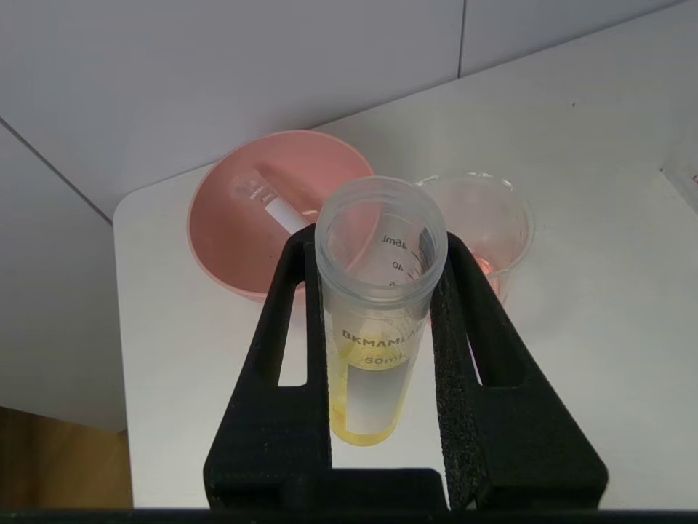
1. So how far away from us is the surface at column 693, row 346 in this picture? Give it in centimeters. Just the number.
34.5
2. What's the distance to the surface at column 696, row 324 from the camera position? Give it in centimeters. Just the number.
35.1
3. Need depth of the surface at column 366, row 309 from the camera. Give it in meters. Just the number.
0.108
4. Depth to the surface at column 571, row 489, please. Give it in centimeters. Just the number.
6.5
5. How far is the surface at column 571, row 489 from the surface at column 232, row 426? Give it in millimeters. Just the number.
49
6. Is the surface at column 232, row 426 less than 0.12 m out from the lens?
Yep
